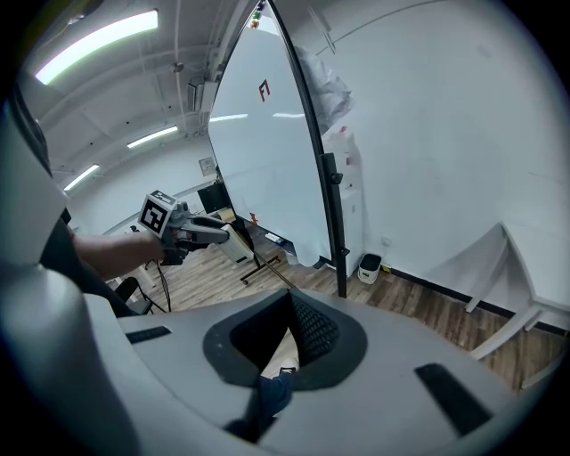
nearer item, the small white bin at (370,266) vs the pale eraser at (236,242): The pale eraser.
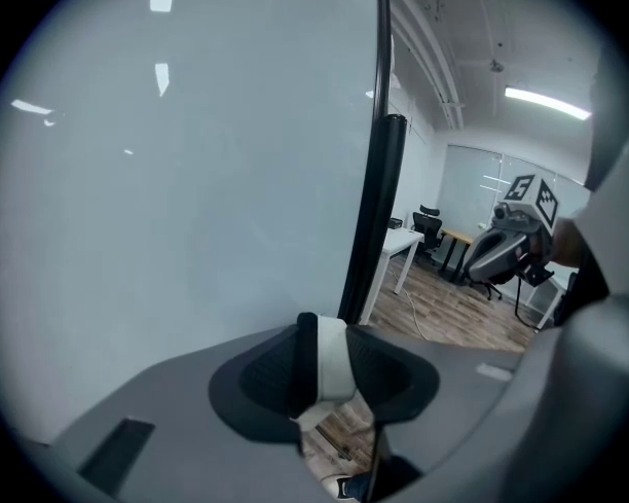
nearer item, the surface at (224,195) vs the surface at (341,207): The surface at (224,195).
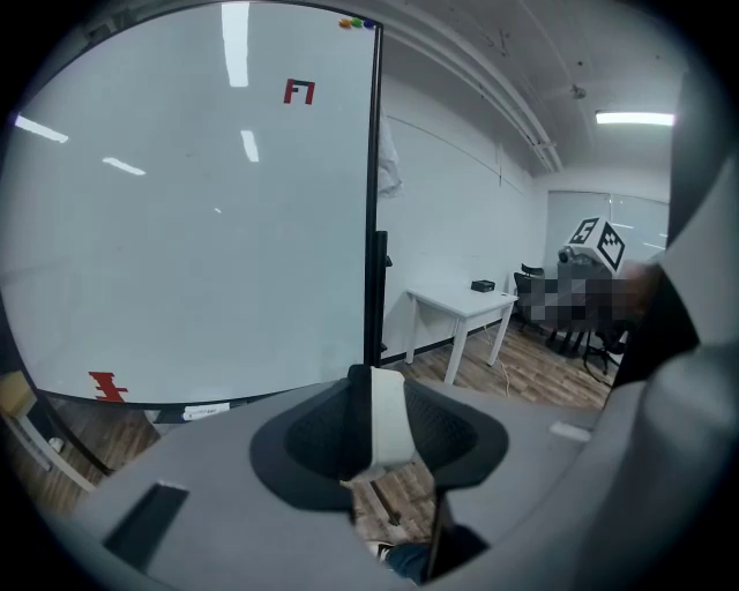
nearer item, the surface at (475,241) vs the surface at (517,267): The surface at (475,241).
